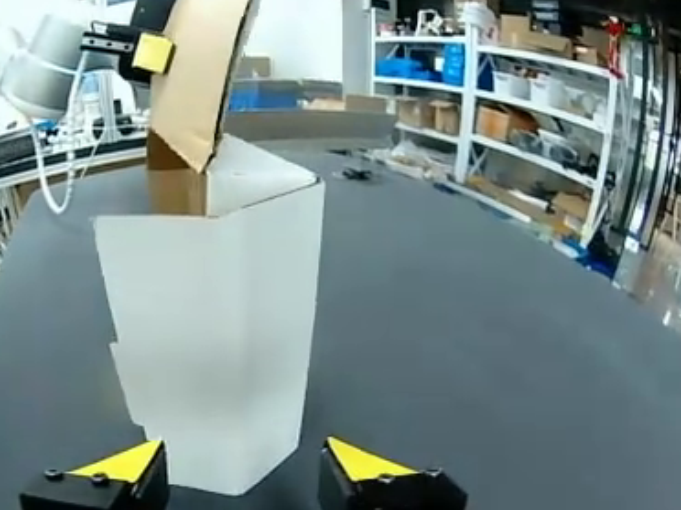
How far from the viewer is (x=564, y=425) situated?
0.699 feet

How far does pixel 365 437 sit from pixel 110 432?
0.139 metres

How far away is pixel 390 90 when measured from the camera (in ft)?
11.750

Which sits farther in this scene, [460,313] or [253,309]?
[460,313]

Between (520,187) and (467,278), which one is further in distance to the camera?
(520,187)

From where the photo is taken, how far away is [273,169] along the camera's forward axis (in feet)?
0.391

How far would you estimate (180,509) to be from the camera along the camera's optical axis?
0.132m

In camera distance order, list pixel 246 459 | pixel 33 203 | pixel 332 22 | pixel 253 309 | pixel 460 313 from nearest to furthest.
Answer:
pixel 253 309, pixel 246 459, pixel 460 313, pixel 33 203, pixel 332 22

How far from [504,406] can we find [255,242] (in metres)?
0.206

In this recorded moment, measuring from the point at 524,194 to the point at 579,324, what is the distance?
2665 mm

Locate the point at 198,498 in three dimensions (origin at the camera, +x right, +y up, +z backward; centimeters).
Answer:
(-6.0, -11.0, -14.0)

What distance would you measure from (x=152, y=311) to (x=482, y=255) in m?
0.424

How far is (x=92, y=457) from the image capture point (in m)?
0.143

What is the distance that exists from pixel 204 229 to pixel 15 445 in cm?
17.8

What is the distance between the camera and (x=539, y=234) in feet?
7.325

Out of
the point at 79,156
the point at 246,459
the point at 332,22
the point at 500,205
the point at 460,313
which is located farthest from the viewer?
the point at 332,22

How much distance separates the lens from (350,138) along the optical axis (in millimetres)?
2435

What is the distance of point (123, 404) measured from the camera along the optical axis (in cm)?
18.1

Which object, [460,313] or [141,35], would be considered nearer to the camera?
[141,35]

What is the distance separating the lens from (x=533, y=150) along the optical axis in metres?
2.446

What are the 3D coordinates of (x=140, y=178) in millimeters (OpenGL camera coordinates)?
(-360, 153, -635)

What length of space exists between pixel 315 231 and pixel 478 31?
10.121 ft

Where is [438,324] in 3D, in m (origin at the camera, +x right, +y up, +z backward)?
(0.081, -0.053, -0.304)
